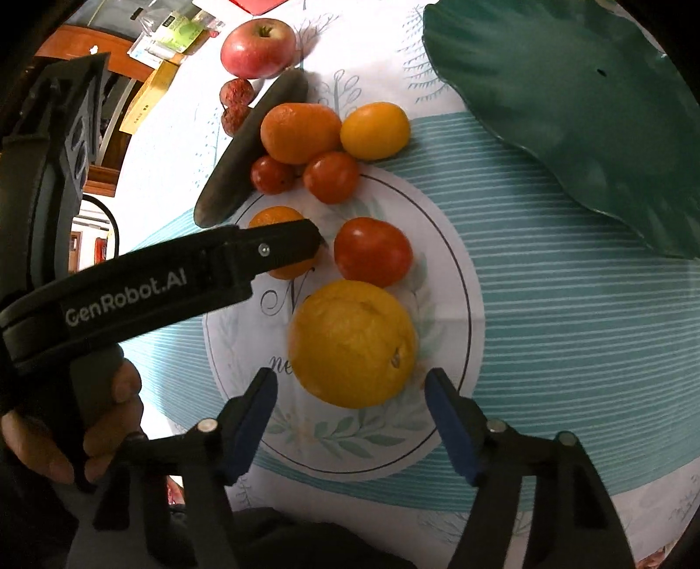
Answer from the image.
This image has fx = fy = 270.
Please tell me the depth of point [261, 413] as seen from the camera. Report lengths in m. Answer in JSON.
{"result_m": 0.091}
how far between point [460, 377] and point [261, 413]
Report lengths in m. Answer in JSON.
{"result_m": 0.090}
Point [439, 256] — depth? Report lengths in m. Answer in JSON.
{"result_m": 0.121}
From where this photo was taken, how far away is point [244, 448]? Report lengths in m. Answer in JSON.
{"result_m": 0.071}
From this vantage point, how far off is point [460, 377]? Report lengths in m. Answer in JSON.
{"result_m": 0.117}
